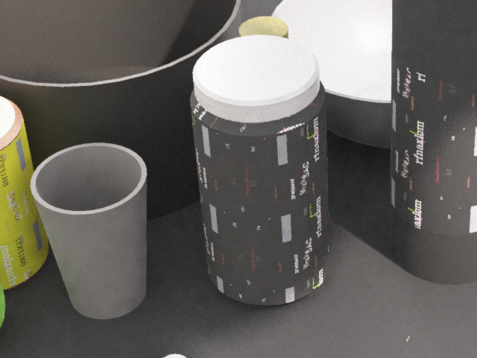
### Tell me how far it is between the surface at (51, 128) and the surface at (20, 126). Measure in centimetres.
4.1 centimetres

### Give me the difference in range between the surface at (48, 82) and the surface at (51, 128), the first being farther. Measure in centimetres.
18.4 centimetres

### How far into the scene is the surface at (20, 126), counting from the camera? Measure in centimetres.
76.6 centimetres

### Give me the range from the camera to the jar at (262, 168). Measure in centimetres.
71.2 centimetres

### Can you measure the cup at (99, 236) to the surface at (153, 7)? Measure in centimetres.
28.3 centimetres

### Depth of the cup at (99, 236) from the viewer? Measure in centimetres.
73.4 centimetres

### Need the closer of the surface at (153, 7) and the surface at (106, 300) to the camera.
the surface at (106, 300)

